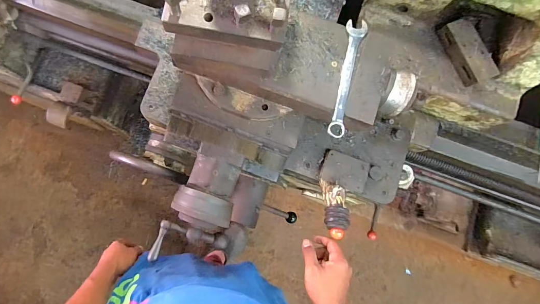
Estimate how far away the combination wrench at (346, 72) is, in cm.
45.1
